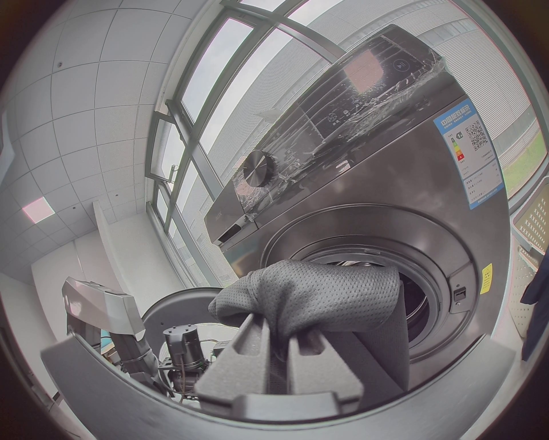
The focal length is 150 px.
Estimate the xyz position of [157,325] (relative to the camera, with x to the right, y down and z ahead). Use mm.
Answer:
(-279, 252, 243)

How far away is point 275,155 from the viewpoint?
209mm

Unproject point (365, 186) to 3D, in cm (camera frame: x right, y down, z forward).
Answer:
(10.6, -3.8, 15.8)

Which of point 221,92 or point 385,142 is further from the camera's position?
point 221,92

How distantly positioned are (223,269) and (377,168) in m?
2.309

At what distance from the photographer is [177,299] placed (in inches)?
10.93

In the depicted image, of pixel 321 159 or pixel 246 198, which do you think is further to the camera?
pixel 246 198

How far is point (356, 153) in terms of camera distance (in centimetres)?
14.9

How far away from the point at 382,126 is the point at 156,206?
4396 millimetres

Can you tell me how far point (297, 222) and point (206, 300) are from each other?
0.272m

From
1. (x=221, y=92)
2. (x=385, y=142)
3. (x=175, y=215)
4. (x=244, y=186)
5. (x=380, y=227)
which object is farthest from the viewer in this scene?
(x=175, y=215)

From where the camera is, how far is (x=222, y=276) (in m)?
2.194

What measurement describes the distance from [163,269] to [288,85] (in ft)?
12.997

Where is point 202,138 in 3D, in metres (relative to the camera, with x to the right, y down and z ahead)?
(-0.816, -0.898, 1.430)

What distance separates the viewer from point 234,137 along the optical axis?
1185mm

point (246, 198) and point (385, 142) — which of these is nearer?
point (385, 142)

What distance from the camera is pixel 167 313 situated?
10.18 inches

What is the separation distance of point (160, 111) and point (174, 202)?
1501 mm

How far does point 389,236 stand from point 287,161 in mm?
172

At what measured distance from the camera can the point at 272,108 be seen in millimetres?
912

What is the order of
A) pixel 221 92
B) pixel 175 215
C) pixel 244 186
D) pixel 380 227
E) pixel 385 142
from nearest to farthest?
pixel 385 142, pixel 380 227, pixel 244 186, pixel 221 92, pixel 175 215

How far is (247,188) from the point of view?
10.36 inches

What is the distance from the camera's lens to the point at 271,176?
0.718 feet
